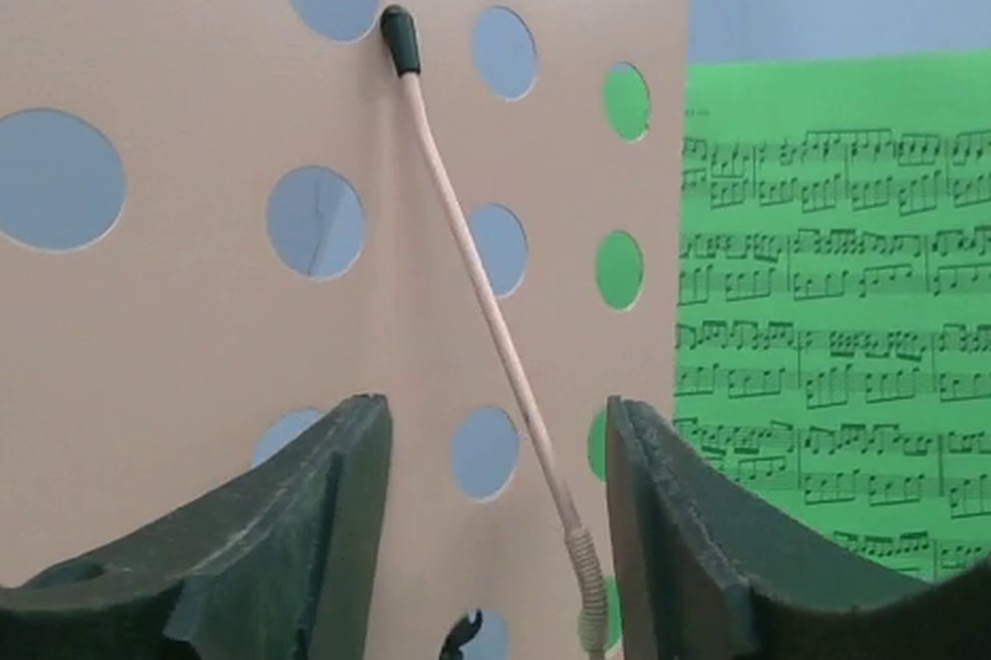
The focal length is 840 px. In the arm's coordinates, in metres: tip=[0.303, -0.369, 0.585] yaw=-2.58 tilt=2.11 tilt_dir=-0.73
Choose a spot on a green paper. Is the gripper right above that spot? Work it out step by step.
Green paper: pixel (911, 334)
Spot straight below the gripper: (424, 571)
Gap right in the picture ≈ 0.167 m
Gap up in the picture ≈ 0.192 m
Picture right, in the arm's axes = (cos(yaw), sin(yaw)) = (cos(-2.58), sin(-2.58)) = (-0.846, -0.533)
Picture up, in the arm's axes = (-sin(yaw), cos(yaw)) = (0.533, -0.846)
Move = gap right × picture right + gap up × picture up = 0.167 × (-0.846, -0.533) + 0.192 × (0.533, -0.846) = (-0.039, -0.251) m
New position = tip + move = (0.303, -0.369) + (-0.039, -0.251) = (0.264, -0.620) m
Distance to move = √((-0.039)² + (-0.251)²) = 0.254 m
Lined up (within 0.02 m)? 0.254 ≥ 0.02, so no
